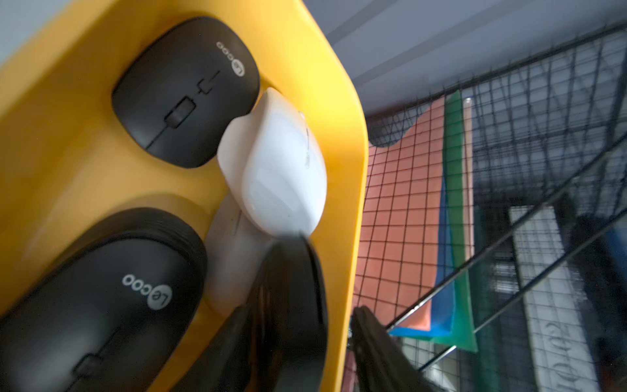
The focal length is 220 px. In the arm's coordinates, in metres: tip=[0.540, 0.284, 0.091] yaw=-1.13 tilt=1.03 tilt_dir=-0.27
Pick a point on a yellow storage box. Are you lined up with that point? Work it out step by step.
Yellow storage box: at (348, 135)
Going straight down, the gripper lands at: (253, 302)
Error right in the image ≈ 0.070 m
Error up in the image ≈ 0.114 m
Image right, in the arm's axes = (cos(yaw), sin(yaw)) = (cos(-1.13), sin(-1.13)) = (0.427, -0.904)
Image up, in the arm's axes = (-sin(yaw), cos(yaw)) = (0.904, 0.427)
Move = error right × image right + error up × image up = 0.070 × (0.427, -0.904) + 0.114 × (0.904, 0.427) = (0.133, -0.015) m
New position = tip + move = (0.540, 0.284) + (0.133, -0.015) = (0.673, 0.269) m
Distance to move = √(0.133² + (-0.015)²) = 0.134 m
Lined up (within 0.02 m)? 0.134 ≥ 0.02, so no
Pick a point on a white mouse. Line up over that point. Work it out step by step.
White mouse: at (278, 170)
Going straight down, the gripper lands at: (253, 302)
Error right in the image ≈ -0.013 m (as if seen from straight overhead; perspective puts the point's pixel right of the landing spot)
Error up in the image ≈ 0.061 m
Image right, in the arm's axes = (cos(yaw), sin(yaw)) = (cos(-1.13), sin(-1.13)) = (0.427, -0.904)
Image up, in the arm's axes = (-sin(yaw), cos(yaw)) = (0.904, 0.427)
Move = error right × image right + error up × image up = -0.013 × (0.427, -0.904) + 0.061 × (0.904, 0.427) = (0.050, 0.038) m
New position = tip + move = (0.540, 0.284) + (0.050, 0.038) = (0.590, 0.322) m
Distance to move = √(0.050² + 0.038²) = 0.063 m
Already lined up (within 0.02 m)? 0.063 ≥ 0.02, so no
